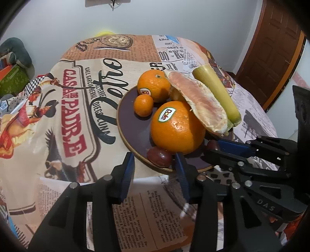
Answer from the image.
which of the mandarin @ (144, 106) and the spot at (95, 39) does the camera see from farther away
The spot at (95, 39).
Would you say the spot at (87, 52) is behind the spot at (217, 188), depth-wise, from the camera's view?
Yes.
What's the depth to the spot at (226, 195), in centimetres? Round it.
6 centimetres.
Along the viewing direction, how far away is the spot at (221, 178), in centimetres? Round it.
14 centimetres.
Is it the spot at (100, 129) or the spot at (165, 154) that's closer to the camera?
The spot at (165, 154).
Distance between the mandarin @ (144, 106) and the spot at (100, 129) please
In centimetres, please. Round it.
7 centimetres.
